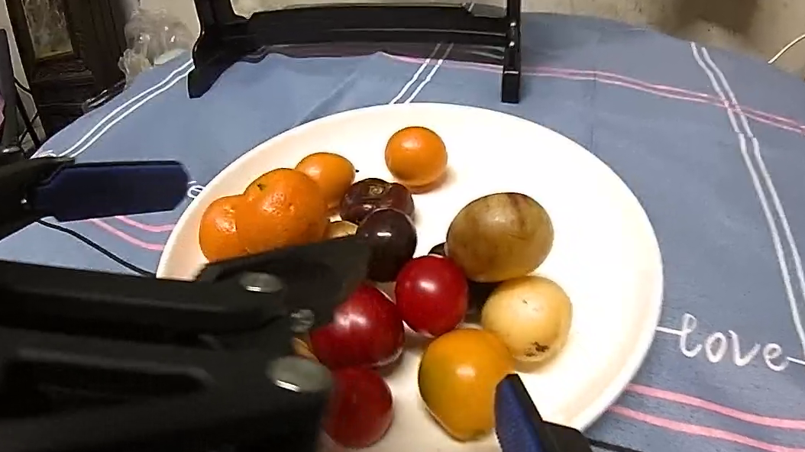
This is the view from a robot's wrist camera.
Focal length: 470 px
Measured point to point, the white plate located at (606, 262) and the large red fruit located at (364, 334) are 0.13 metres apart.
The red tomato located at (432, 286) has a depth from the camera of 0.18 metres.
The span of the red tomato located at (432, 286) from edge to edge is 0.03 metres.
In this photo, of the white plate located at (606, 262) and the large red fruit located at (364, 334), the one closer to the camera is the large red fruit.
